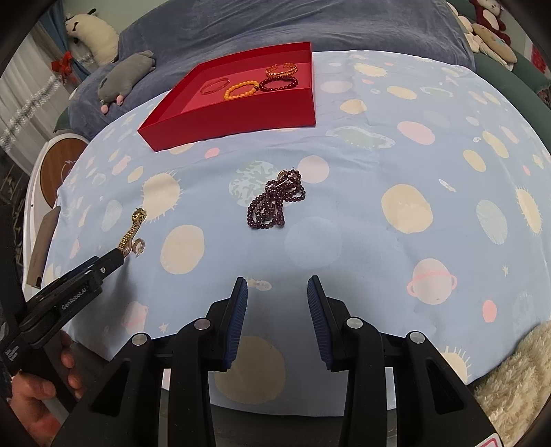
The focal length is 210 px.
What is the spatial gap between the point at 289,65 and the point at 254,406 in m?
0.486

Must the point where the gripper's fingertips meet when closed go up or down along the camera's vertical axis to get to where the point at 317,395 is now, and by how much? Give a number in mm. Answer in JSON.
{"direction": "down", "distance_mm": 71}

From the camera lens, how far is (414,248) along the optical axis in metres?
0.137

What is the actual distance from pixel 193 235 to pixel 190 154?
0.123 meters

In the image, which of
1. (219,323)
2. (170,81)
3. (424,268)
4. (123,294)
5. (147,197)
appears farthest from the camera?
(170,81)

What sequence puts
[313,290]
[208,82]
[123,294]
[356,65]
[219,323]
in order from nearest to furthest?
1. [219,323]
2. [313,290]
3. [123,294]
4. [356,65]
5. [208,82]

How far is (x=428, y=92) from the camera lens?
22.2 cm

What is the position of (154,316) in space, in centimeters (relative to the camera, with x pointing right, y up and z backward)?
(-10.9, -7.6, -15.7)

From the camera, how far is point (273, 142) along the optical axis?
0.218 metres

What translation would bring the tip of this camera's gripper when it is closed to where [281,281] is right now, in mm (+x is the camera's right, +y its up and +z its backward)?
(2, 1, -20)

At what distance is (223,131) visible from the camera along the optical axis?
0.781 ft

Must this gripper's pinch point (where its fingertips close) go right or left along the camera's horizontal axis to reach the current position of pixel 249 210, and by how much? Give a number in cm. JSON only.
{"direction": "left", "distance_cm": 2.4}

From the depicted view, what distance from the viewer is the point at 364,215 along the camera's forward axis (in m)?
0.158

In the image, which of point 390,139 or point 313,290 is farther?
point 390,139

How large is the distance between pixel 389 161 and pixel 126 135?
1.654 ft

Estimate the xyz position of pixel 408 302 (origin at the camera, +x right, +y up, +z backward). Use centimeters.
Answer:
(9.1, -4.9, -12.1)

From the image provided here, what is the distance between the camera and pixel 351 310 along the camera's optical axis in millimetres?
130

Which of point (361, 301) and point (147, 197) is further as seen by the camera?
point (147, 197)

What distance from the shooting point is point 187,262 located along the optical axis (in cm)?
17.4

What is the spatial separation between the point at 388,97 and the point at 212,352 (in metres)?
0.334

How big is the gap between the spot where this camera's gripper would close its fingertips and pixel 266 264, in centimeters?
3.2

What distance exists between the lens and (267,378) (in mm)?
120

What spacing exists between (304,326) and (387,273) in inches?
2.70

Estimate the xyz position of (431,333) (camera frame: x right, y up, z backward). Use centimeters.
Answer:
(10.7, -7.0, -10.6)

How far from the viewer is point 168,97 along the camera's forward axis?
0.277 m

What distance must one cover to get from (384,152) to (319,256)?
0.126 m

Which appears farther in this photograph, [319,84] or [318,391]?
[319,84]
